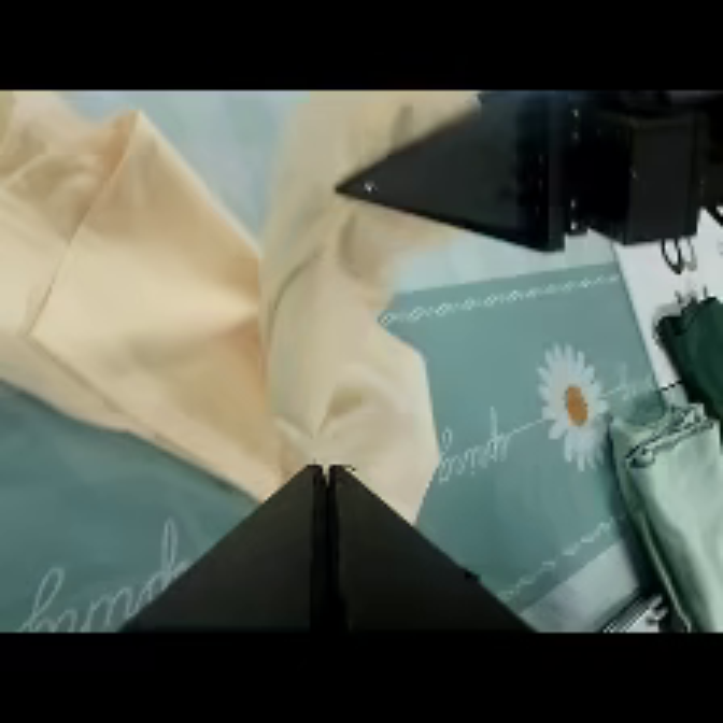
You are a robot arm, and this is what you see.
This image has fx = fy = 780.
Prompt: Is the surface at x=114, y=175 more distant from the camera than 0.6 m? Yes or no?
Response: No.

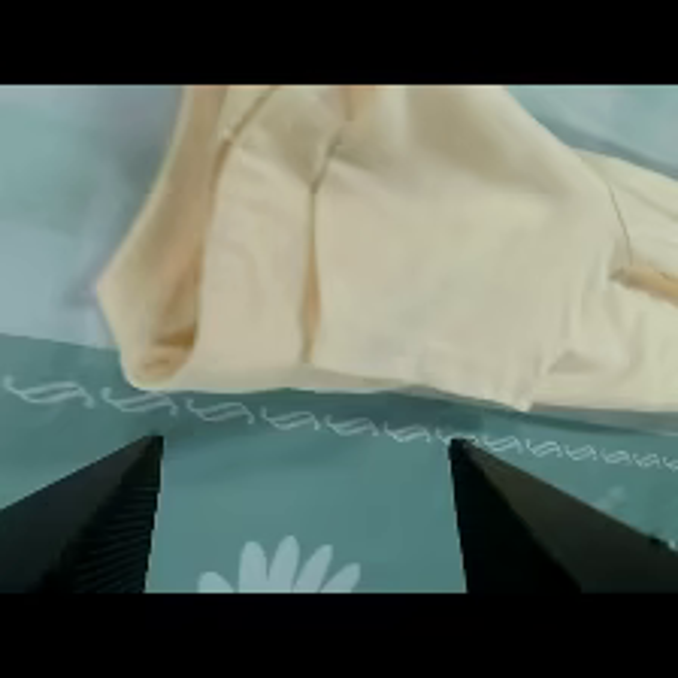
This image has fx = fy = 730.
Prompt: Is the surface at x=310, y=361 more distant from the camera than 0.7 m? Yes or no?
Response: No.

